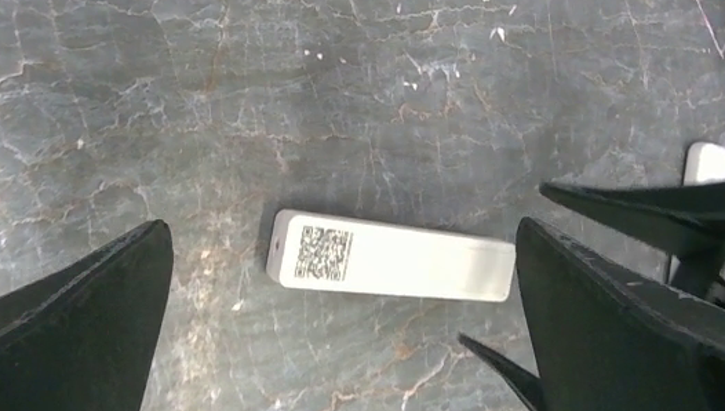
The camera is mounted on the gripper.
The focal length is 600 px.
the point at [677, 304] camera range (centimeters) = 9
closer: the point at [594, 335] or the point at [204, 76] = point at [594, 335]
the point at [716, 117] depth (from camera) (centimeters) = 48
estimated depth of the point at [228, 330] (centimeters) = 30
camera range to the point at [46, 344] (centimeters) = 9
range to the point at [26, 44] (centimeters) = 23
